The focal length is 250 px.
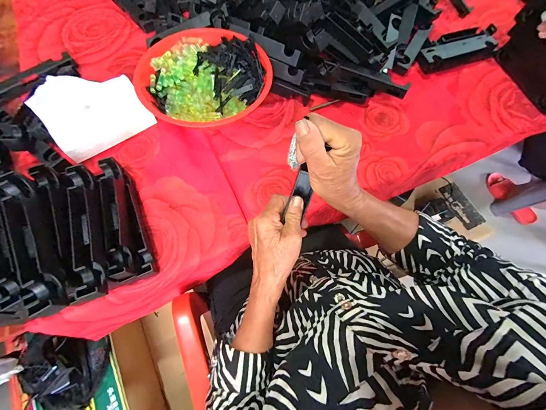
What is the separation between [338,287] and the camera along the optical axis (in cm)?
32.2

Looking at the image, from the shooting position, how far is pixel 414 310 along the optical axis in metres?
0.24

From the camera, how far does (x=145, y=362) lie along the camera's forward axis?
0.77 metres

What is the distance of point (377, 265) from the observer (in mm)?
429

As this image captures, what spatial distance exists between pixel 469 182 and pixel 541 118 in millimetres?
583

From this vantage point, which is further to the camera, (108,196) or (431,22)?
(431,22)

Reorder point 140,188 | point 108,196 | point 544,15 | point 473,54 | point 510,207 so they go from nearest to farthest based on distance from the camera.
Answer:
point 108,196, point 140,188, point 544,15, point 473,54, point 510,207

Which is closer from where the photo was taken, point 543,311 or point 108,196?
point 543,311

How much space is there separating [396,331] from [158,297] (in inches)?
15.08

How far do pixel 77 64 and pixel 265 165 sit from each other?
1.663 ft

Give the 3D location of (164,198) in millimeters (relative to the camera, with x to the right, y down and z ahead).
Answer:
(-192, -12, 447)

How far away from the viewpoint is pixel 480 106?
23.20 inches

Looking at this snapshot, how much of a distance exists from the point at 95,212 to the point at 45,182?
0.278 ft

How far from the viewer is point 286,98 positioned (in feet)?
1.87

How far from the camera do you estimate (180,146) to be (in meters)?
0.49

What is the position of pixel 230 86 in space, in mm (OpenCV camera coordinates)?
(-84, -236, 500)

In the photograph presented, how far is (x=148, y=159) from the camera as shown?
1.562 ft

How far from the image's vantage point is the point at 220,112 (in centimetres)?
49.5

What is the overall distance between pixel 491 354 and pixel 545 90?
30.28 inches

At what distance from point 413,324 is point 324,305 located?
10.4 cm

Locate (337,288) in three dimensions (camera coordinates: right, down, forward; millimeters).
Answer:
(82, 106, 322)

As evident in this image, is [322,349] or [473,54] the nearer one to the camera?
[322,349]

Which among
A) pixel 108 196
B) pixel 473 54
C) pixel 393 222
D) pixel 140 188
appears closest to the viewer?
pixel 393 222
